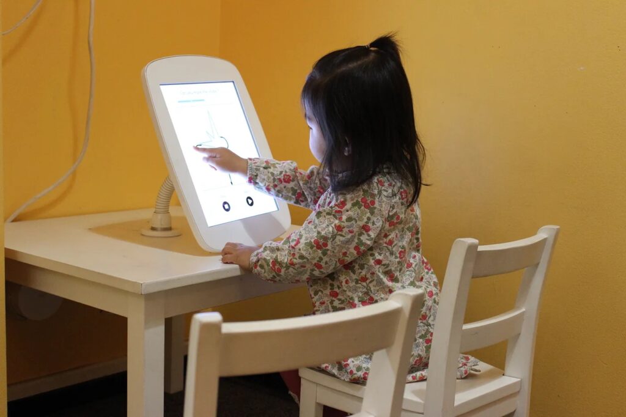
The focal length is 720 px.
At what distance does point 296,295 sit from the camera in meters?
2.05

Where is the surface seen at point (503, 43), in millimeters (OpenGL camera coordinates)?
(424, 367, -1597)

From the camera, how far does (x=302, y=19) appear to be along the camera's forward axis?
1.95 metres

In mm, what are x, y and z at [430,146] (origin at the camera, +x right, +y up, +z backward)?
(286, 151, -1740)

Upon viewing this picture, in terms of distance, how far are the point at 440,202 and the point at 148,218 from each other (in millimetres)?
717

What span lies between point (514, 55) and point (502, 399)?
2.47 feet

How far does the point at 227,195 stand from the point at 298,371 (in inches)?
15.0

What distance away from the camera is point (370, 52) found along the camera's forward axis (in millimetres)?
1304

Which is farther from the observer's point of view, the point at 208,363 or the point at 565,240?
the point at 565,240

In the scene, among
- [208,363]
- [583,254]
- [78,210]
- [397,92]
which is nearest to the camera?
[208,363]

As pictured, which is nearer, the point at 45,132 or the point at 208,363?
the point at 208,363

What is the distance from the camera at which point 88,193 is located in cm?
183

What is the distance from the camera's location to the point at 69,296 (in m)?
1.27

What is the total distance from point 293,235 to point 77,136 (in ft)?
2.61

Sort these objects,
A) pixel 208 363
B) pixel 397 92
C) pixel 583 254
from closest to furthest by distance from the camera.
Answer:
pixel 208 363 → pixel 397 92 → pixel 583 254

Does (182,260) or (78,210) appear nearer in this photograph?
(182,260)

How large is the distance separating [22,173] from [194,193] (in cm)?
55

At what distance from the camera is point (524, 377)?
1298 millimetres

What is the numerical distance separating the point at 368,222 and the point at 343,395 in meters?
0.30

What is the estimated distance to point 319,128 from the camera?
4.30ft

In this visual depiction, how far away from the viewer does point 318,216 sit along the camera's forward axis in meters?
1.26

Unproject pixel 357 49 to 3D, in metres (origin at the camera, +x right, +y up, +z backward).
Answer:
(0.08, 0.29, -1.31)

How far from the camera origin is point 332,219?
1242 mm
